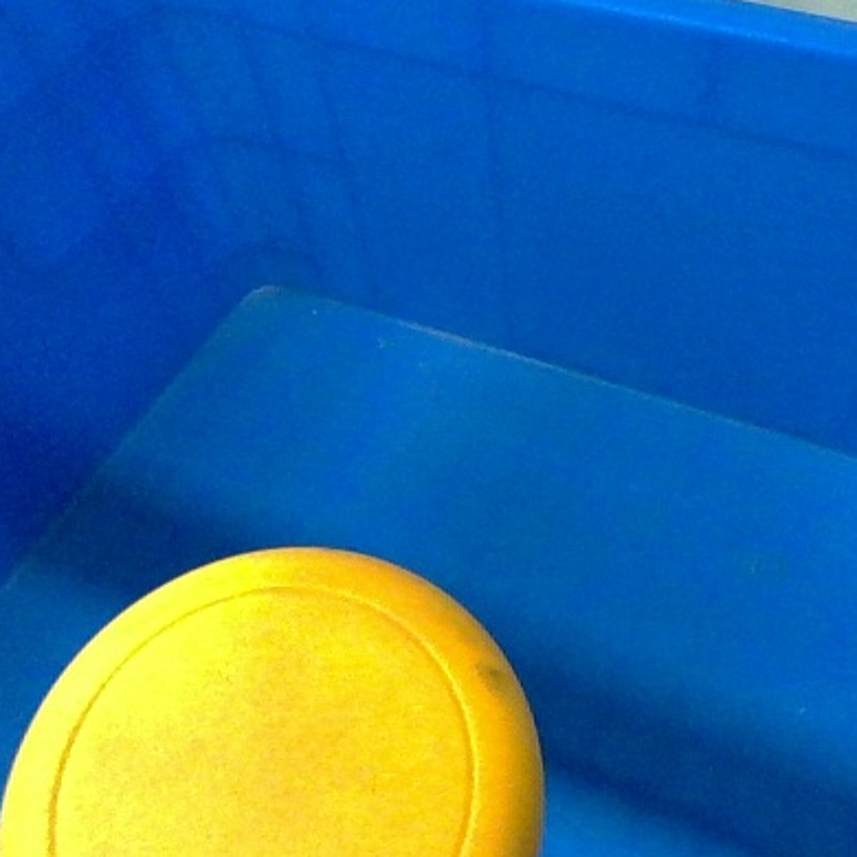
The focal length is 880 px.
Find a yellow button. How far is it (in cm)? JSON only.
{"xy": [269, 778], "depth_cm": 6.6}
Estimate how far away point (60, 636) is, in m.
0.317
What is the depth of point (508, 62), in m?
0.258
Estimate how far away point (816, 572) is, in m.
0.314
